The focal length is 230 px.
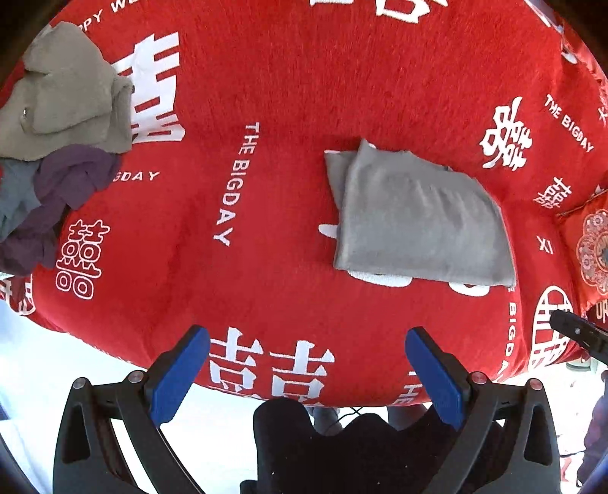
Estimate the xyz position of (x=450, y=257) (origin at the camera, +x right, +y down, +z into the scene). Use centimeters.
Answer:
(27.0, -0.3, 37.6)

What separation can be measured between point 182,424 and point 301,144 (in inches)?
46.52

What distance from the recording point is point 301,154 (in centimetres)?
44.1

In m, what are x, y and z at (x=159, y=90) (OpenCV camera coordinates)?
(-0.315, -0.365, 0.336)

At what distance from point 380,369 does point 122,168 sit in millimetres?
689

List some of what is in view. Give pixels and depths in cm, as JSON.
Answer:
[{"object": "red cloth", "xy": [296, 95], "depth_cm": 37.4}]

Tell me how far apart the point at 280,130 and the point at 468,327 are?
1.809ft

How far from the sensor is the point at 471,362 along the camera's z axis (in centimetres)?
33.6

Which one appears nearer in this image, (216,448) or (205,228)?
(205,228)

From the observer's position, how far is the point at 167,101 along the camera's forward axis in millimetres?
364

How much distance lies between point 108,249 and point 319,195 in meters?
0.44

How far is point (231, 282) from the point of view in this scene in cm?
36.5

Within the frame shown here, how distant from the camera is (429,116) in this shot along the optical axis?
36.5cm

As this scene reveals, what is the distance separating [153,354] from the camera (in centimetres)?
33.7

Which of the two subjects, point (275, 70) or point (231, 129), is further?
point (231, 129)

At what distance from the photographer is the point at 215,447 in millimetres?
755

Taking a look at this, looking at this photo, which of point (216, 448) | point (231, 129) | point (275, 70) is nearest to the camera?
point (275, 70)

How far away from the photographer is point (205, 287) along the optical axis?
0.36m
